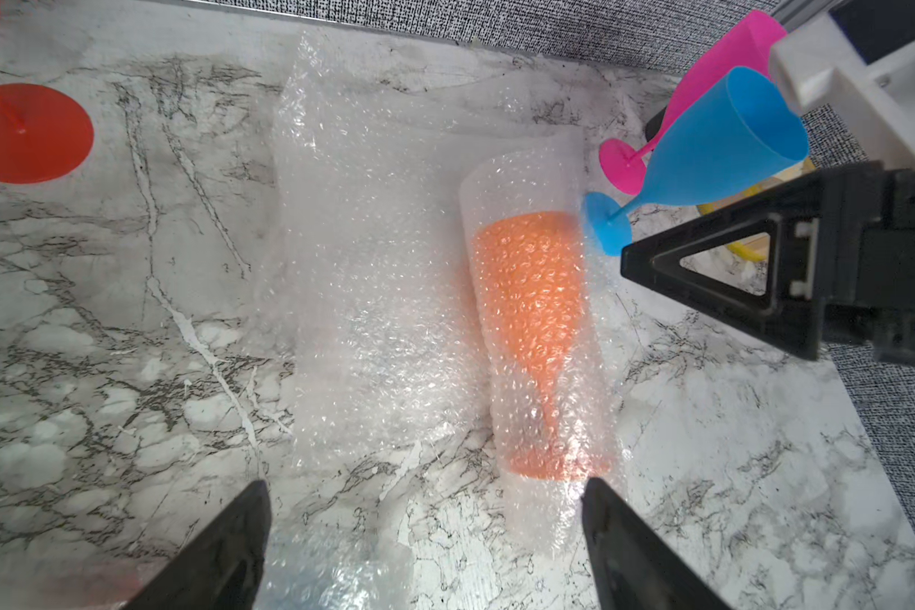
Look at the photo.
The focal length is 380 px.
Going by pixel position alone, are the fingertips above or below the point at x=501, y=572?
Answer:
Above.
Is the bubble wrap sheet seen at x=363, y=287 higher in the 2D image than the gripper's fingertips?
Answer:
Yes.
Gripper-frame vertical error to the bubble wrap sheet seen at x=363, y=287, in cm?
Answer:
5.2 cm down.
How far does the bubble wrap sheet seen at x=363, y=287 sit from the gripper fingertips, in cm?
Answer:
About 21.9 cm.
